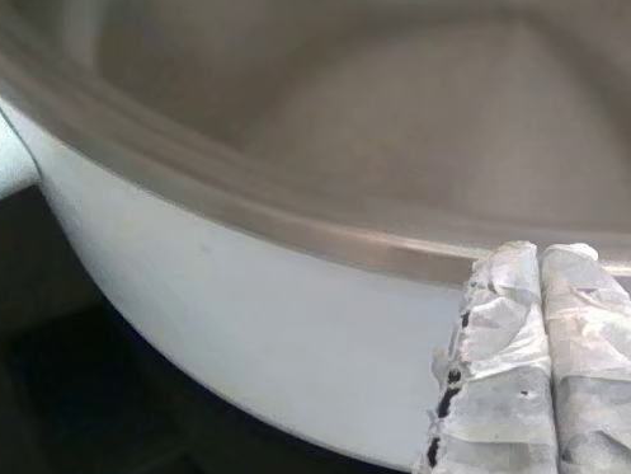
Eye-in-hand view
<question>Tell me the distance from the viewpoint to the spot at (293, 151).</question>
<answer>284 millimeters</answer>
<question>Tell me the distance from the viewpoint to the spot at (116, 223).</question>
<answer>174 millimeters</answer>
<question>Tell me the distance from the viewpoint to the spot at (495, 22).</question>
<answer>322 millimeters</answer>
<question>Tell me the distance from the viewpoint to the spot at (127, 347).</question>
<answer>249 millimeters</answer>
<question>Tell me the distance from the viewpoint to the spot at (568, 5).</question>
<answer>321 millimeters</answer>
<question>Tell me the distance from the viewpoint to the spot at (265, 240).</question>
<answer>139 millimeters</answer>
